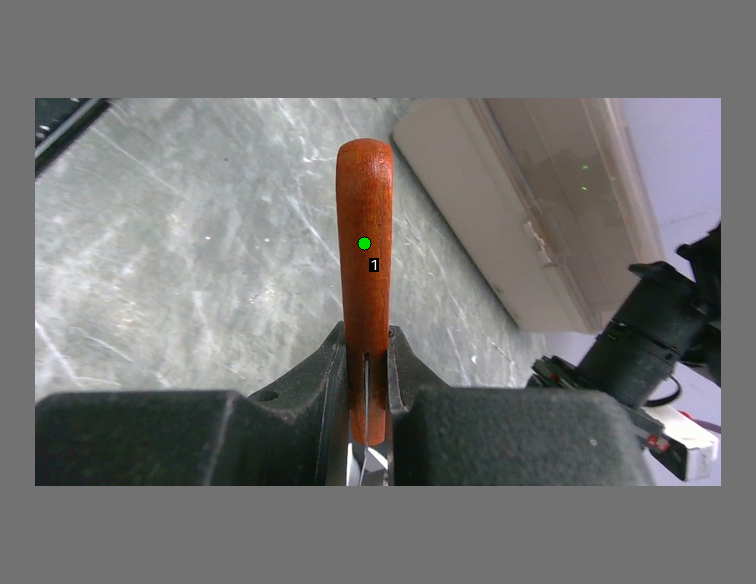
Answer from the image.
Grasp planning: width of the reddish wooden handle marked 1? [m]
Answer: About 0.014 metres across.
